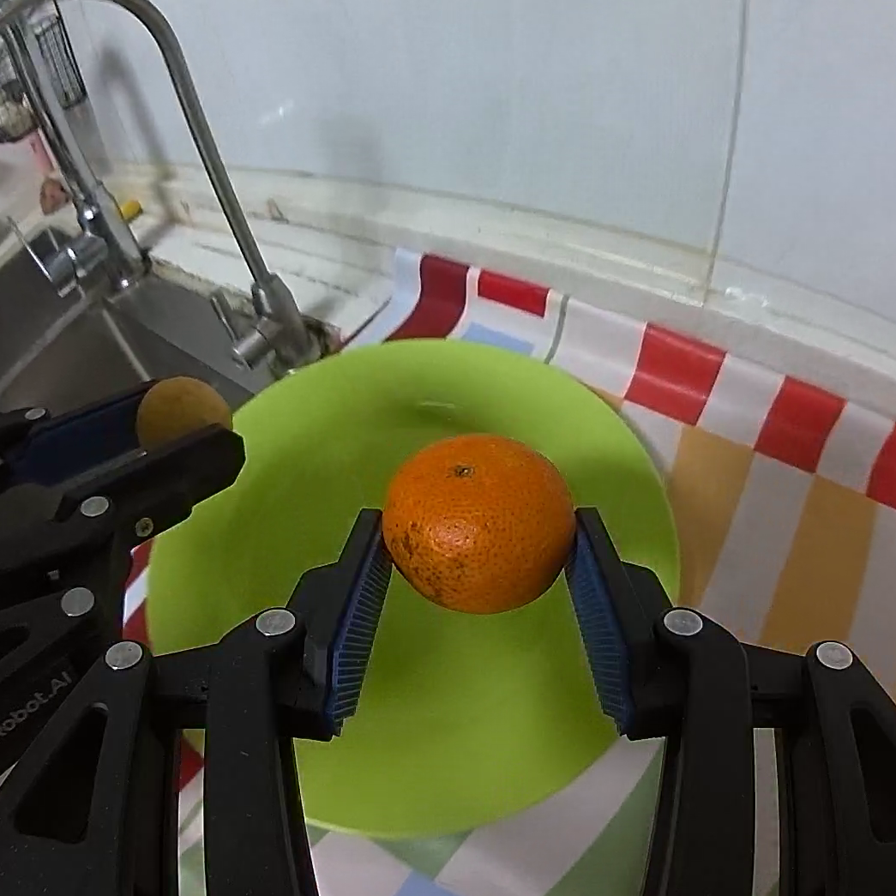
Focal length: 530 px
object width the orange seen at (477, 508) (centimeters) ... 3.9
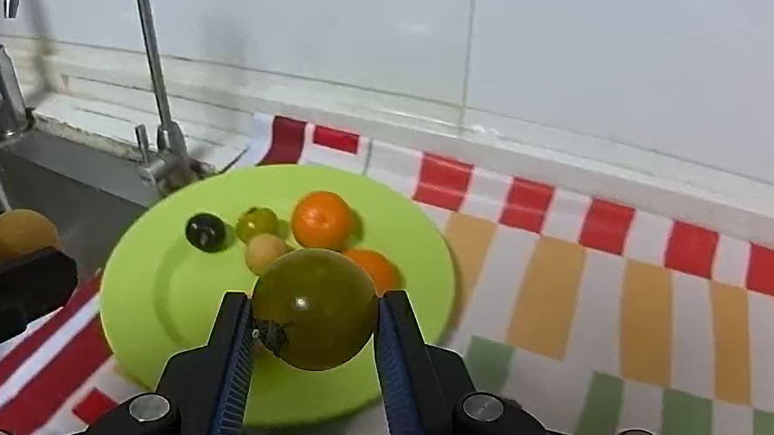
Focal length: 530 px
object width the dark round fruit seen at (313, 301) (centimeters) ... 2.7
